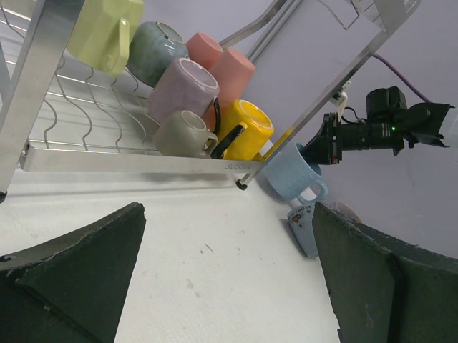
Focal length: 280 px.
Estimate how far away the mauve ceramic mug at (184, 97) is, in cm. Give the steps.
Actual size ~ 8.0 cm
Endpoints: (160, 79), (205, 112)
Size in the image = sqrt((205 - 160)**2 + (112 - 79)**2) = 56 px
Distance from the camera = focal length * actual size / size in the image = 280 * 8.0 / 56 = 40.0 cm
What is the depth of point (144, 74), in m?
0.459
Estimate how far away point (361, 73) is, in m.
0.735
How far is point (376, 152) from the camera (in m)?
0.724
